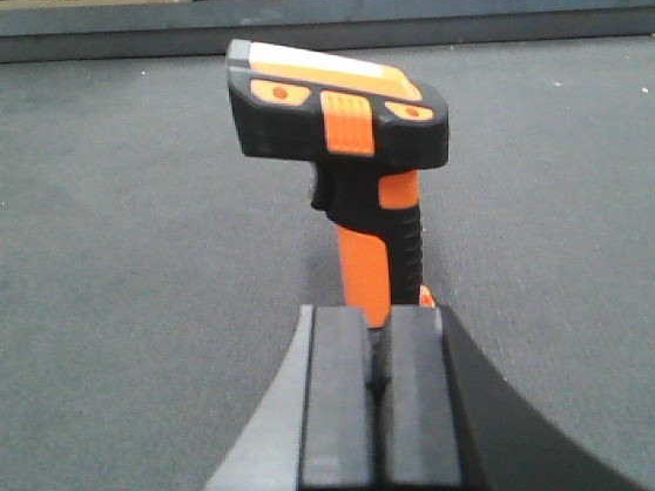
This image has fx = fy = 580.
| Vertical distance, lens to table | 263 mm |
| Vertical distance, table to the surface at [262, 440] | 192 mm |
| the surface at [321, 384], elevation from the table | 188 mm |
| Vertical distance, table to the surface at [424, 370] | 186 mm |
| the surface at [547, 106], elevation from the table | 0 mm |
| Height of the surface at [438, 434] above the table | 187 mm |
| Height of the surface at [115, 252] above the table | 0 mm |
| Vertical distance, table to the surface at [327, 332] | 186 mm |
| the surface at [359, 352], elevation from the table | 187 mm |
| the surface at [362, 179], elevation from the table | 125 mm |
